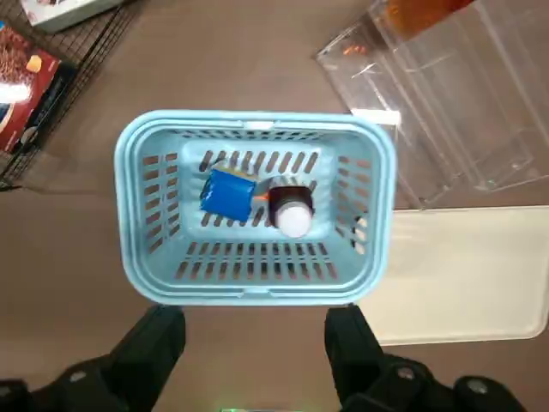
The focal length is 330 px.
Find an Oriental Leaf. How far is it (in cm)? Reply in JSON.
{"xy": [292, 213], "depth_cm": 36.9}
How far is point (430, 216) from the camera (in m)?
0.590
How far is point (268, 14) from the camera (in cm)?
50.9
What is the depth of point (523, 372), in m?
0.674
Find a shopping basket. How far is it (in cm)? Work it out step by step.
Location: (136, 249)
Edges: (117, 206), (391, 210)
Apparent size = √((391 − 117)² + (210 − 206)²) = 274 px
Physical size ≈ 32.2 cm
Depth = focal length × physical size ÷ apparent size = 330 × 32.2 ÷ 274 = 38.8 cm
